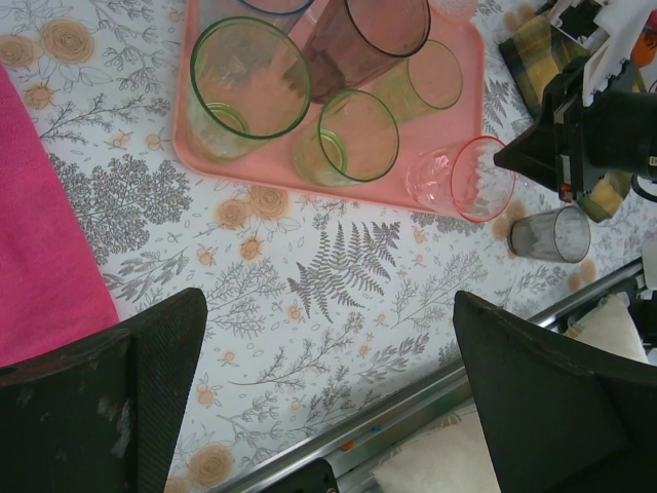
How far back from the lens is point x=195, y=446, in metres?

0.376 metres

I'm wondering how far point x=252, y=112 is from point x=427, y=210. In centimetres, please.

24.3 centimetres

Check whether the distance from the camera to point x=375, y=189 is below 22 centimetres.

nope

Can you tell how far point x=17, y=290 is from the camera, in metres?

0.301 metres

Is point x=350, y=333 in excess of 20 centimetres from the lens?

yep

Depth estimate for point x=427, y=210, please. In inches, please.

19.6 inches

